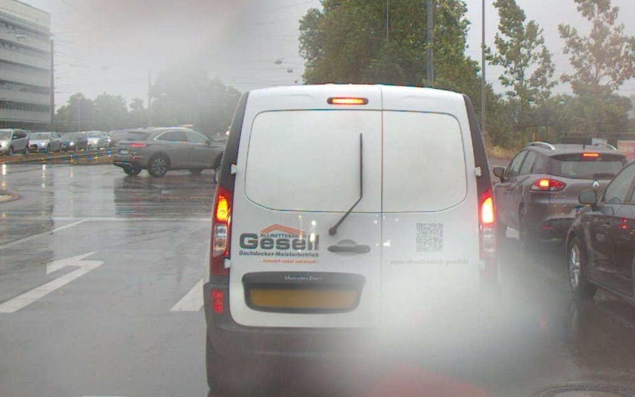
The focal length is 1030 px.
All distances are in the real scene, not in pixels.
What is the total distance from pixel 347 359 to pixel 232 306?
2.29ft

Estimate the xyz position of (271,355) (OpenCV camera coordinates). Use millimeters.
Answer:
(-250, 807, 5698)

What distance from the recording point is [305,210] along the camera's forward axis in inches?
228

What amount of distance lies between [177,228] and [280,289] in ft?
2.13

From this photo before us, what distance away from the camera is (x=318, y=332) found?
5.75 m

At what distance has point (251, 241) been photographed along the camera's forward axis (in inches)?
229

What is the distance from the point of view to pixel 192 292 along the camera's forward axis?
590cm

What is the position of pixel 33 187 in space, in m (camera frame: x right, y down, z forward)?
(-7.90, -0.30, 29.41)

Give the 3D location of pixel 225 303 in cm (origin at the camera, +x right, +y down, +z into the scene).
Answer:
(-52, 56, 588)

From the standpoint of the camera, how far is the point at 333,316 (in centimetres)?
576

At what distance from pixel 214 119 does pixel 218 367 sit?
4.27ft

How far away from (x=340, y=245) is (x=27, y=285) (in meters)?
5.77

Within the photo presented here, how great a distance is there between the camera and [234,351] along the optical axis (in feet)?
18.8

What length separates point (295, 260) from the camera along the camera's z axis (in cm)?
577

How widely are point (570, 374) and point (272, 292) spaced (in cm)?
170

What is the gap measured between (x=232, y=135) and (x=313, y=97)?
499 mm

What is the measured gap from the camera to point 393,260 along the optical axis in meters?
5.78

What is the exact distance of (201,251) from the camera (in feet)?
19.0
